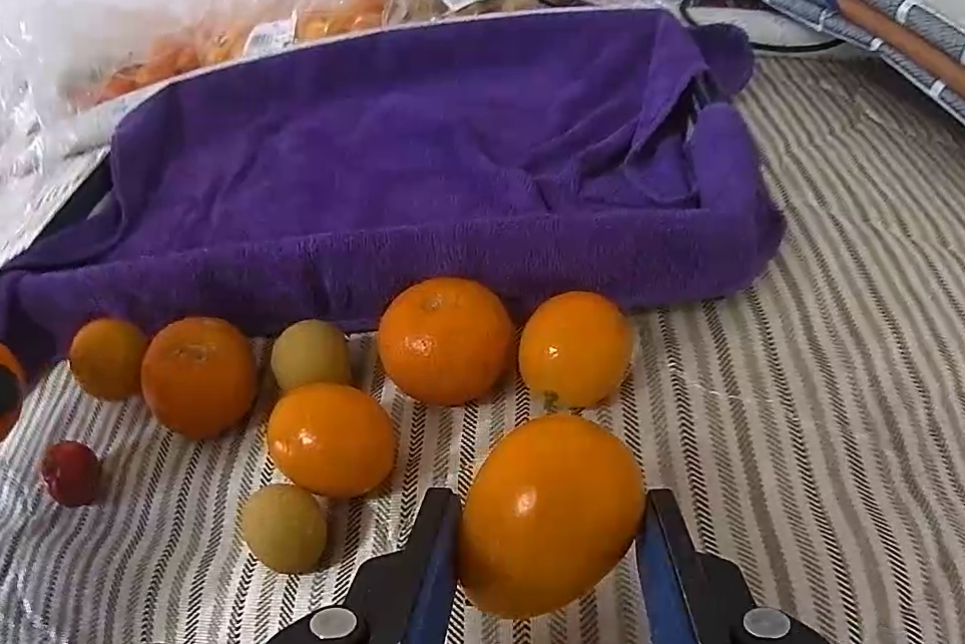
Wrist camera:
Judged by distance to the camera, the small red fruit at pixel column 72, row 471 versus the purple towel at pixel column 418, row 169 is closer.
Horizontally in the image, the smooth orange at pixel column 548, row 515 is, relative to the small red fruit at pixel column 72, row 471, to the right.
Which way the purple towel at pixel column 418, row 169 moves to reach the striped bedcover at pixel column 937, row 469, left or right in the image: right.
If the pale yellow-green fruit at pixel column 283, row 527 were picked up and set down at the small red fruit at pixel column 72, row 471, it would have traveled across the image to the left.
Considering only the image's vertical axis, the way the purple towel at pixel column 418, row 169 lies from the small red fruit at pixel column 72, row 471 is up.
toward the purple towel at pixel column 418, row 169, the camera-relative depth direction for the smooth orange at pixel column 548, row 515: farther
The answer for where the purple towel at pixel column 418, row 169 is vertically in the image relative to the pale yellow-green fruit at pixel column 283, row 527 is up.
